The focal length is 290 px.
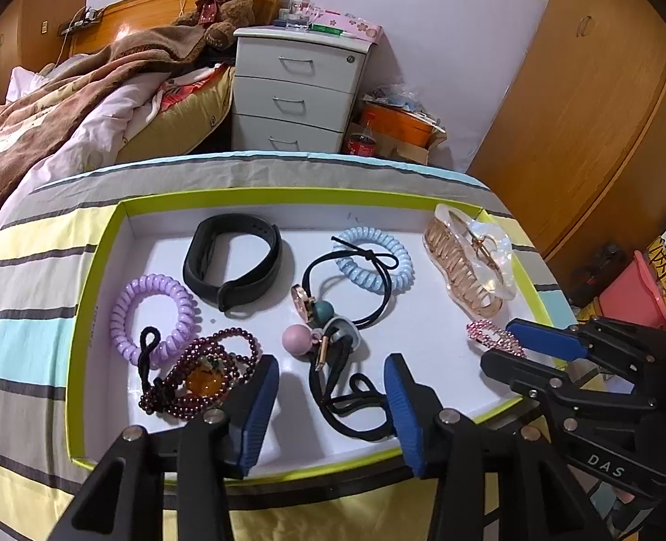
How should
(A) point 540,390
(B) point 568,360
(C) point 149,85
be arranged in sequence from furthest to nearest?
(C) point 149,85 > (B) point 568,360 > (A) point 540,390

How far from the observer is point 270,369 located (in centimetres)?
10.3

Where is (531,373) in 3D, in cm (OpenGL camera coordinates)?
(10.2, -5.1, -11.3)

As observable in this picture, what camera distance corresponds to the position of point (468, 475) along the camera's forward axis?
4.9 cm

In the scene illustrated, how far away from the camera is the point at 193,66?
671mm

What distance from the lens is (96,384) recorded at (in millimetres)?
91

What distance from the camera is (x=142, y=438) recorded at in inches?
2.25

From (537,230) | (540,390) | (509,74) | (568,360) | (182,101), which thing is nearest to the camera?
(540,390)

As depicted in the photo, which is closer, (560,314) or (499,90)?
(560,314)

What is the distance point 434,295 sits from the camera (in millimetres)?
187

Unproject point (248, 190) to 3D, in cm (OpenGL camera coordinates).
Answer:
(-5.2, 4.9, -16.5)

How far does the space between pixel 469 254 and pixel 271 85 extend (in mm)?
845

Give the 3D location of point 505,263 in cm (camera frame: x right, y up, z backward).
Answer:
(11.9, 0.6, -17.1)

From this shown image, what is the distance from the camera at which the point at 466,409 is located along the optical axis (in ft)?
0.455

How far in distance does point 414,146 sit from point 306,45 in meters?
0.593

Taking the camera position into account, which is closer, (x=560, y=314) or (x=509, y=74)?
(x=560, y=314)

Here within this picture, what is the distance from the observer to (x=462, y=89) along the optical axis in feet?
3.253

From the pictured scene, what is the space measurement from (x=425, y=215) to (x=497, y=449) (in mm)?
181

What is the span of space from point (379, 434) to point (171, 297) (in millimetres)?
132

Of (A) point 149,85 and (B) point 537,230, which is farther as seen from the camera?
(B) point 537,230

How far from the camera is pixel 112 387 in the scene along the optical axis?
0.101 m

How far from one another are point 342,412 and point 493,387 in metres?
0.104

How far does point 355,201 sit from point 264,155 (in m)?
0.115
